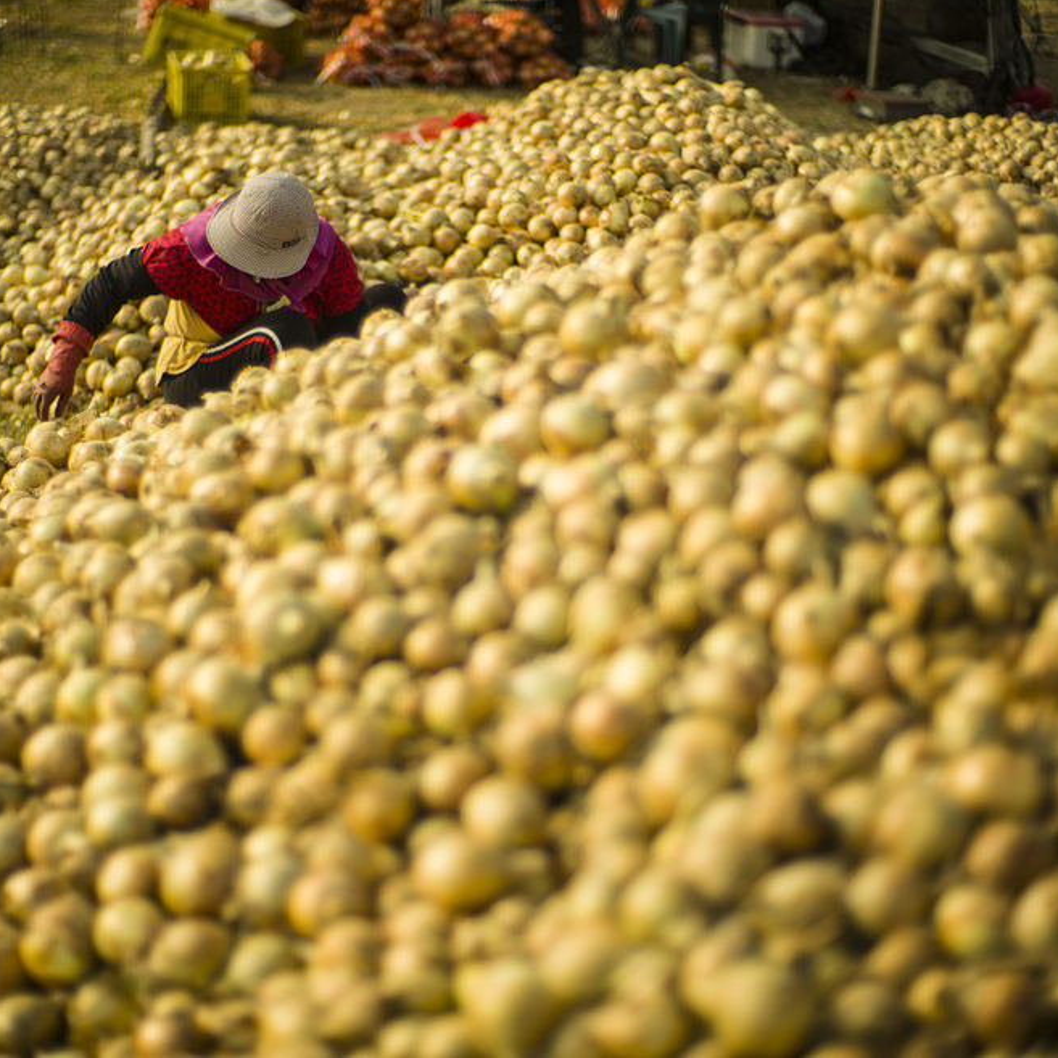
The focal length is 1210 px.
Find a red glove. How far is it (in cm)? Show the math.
Position in the image: (61, 371)
Opposite edges: (44, 419), (78, 324)
Size in the image = √((78 − 44)² + (419 − 324)²) = 101 px
Physical size ≈ 25.9 cm
Distance from the camera = focal length × physical size / size in the image = 1210 × 25.9 / 101 = 310.3 cm
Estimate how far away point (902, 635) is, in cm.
154.3
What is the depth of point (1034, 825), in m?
1.454
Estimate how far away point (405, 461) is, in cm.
184.3
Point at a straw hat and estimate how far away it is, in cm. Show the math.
Position in the image: (266, 226)
Opposite edges: (221, 256), (313, 195)
Size in the image = √((313 − 221)² + (256 − 195)²) = 110 px
Physical size ≈ 27.8 cm
Distance from the camera = focal length × physical size / size in the image = 1210 × 27.8 / 110 = 305.8 cm
